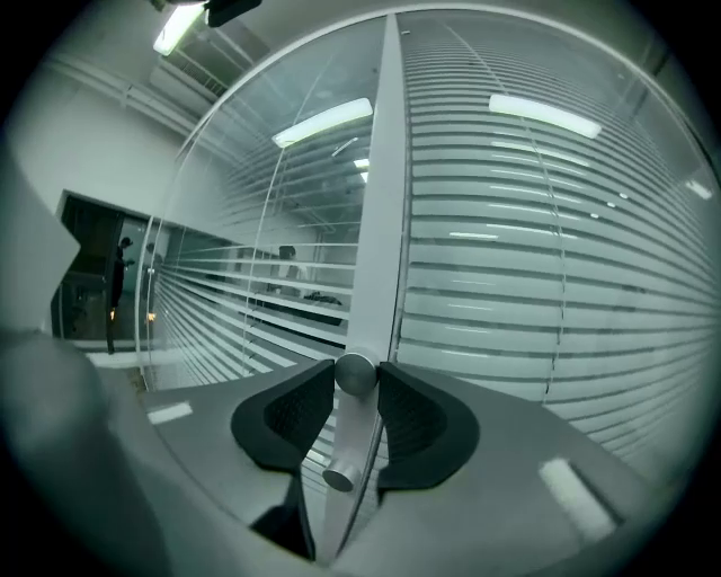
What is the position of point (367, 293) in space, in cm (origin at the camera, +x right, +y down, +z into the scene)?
(0.6, 0.7, 12.5)

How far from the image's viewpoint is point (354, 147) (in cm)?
17.1

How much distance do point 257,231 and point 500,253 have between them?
0.924 feet

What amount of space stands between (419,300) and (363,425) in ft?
0.363

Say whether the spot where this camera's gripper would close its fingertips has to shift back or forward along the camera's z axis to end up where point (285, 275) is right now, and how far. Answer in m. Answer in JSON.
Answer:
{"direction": "forward", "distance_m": 0.080}

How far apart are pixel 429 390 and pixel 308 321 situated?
132mm

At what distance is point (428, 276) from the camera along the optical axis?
0.120 metres

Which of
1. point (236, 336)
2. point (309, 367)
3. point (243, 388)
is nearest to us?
point (243, 388)

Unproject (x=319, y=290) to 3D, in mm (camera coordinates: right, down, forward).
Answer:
(-41, 5, 167)

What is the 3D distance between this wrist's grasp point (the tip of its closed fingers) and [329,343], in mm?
55

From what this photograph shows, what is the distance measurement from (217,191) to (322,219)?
0.350 metres

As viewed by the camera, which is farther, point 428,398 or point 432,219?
point 432,219

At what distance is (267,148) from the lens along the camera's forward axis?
0.240 m

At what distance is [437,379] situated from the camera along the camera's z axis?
81 millimetres

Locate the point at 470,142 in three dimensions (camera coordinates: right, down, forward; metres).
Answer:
(0.100, -0.129, 0.111)

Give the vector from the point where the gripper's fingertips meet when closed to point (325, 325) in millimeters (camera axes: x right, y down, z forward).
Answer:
(-27, -14, 54)

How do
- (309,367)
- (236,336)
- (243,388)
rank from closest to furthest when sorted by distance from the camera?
(243,388)
(309,367)
(236,336)

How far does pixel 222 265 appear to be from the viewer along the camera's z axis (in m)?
0.247

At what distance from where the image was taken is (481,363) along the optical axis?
0.101m

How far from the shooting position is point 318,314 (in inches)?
6.47

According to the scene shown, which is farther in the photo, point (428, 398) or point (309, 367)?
point (309, 367)

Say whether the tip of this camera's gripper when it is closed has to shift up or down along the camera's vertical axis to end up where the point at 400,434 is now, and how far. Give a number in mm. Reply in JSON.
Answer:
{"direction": "down", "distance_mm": 36}

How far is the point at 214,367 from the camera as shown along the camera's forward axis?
23.5 cm

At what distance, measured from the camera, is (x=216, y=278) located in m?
0.251

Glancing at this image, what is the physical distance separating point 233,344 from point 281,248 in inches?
6.54

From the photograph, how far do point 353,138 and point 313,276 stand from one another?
17.9cm
